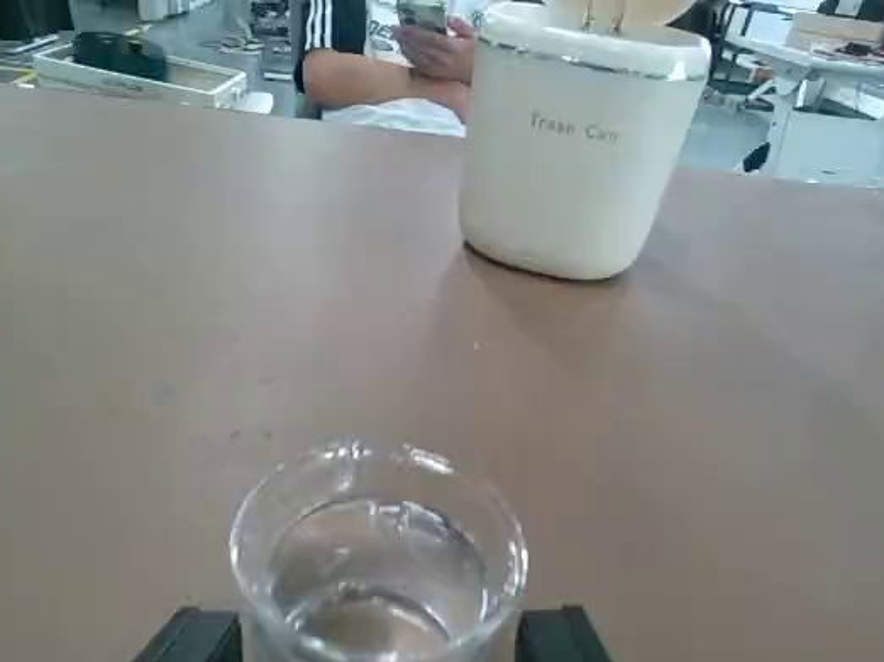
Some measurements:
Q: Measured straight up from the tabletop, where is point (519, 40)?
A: Its height is 12.8 centimetres.
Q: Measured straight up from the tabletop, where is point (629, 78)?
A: Its height is 12.0 centimetres.
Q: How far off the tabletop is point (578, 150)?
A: Its height is 8.1 centimetres.
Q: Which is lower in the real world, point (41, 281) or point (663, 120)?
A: Point (41, 281) is lower.
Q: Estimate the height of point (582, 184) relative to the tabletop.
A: Its height is 6.3 centimetres.
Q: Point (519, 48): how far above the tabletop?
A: It's 12.4 centimetres up.
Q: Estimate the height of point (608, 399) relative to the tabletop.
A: Its height is 0.0 centimetres.
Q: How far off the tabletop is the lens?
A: It's 16.9 centimetres up.
